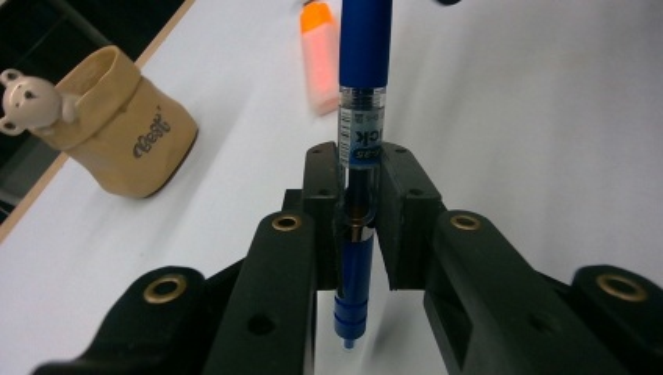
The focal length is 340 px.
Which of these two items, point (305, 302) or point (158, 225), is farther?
point (158, 225)

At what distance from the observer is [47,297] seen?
246 millimetres

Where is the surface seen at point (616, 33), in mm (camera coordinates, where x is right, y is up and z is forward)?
(133, 72, 158)

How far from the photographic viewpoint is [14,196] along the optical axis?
131.6 cm

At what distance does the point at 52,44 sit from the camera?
1.604 m

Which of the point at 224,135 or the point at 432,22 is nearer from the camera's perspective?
the point at 432,22

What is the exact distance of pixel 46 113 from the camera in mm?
188

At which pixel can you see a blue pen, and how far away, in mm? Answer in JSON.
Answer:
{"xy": [360, 47], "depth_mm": 76}

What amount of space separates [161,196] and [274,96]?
0.369 ft

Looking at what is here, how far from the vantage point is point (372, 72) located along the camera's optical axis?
7.7 cm

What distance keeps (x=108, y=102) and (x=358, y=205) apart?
0.197 m

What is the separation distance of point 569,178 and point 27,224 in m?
0.434

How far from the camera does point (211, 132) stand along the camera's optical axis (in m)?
0.268

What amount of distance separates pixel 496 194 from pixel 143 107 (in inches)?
8.75

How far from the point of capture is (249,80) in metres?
0.286

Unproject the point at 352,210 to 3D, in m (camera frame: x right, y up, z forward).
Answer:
(0.006, -0.006, 0.095)

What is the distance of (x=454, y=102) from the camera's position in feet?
0.587
